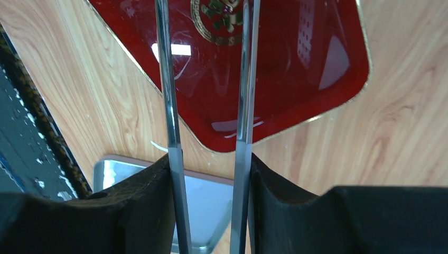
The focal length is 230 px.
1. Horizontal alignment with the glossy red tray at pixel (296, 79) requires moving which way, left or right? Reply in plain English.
In the photo, the glossy red tray at pixel (296, 79) is found to the right of the gripper.
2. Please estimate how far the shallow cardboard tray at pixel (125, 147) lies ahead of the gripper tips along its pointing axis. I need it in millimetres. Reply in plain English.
I can't spot any shallow cardboard tray.
